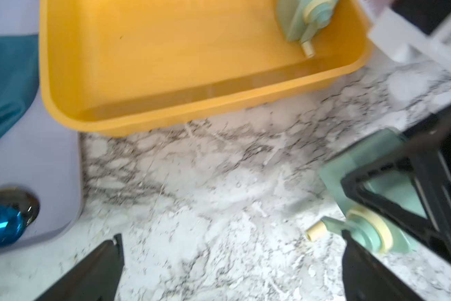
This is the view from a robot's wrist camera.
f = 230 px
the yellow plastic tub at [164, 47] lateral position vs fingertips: 82 mm left
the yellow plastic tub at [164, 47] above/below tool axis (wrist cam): 30 mm up
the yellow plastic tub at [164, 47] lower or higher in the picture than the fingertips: higher
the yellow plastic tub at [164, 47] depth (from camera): 311 mm
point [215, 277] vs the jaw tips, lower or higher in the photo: lower
